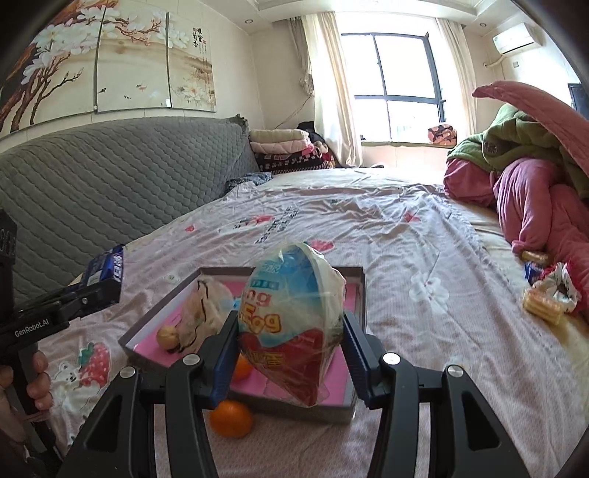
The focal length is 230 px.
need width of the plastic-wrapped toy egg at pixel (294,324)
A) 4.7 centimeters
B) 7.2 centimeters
A
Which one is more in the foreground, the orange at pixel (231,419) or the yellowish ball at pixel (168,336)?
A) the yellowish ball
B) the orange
B
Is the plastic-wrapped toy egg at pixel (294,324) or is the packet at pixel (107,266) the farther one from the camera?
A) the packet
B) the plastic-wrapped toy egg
A
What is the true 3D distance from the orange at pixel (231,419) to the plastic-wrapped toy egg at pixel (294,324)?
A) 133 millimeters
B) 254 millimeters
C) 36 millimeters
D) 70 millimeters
A
